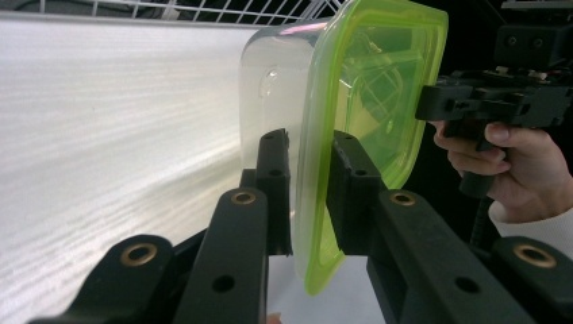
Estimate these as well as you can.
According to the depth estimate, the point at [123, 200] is 29.5 cm from the camera.
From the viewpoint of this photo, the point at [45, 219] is 25.6 cm away.
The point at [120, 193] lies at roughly 29.3 cm from the camera.
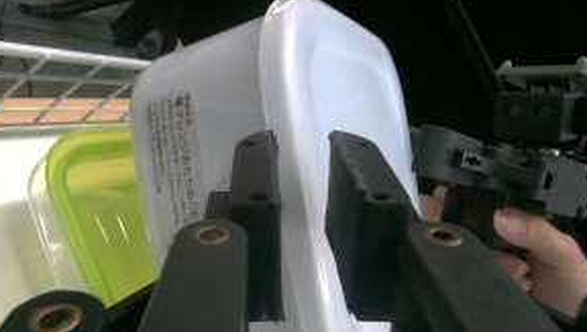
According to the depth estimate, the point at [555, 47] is 117.0 cm from the camera.
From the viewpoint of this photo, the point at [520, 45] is 120.1 cm away.
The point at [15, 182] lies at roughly 17.7 cm from the camera.
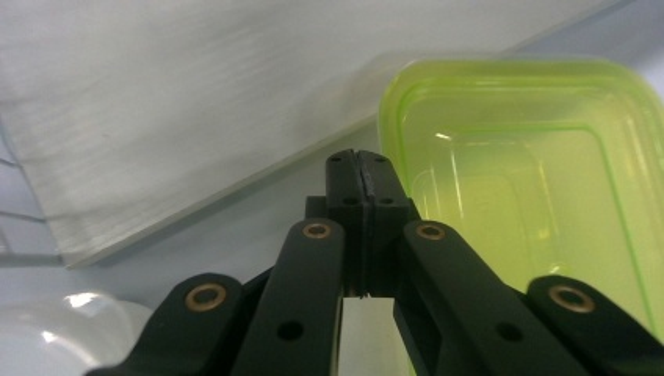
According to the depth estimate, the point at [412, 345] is 7.5 cm from the camera.
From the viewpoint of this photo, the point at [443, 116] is 17.1 cm away.
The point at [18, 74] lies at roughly 13.9 cm from the camera.
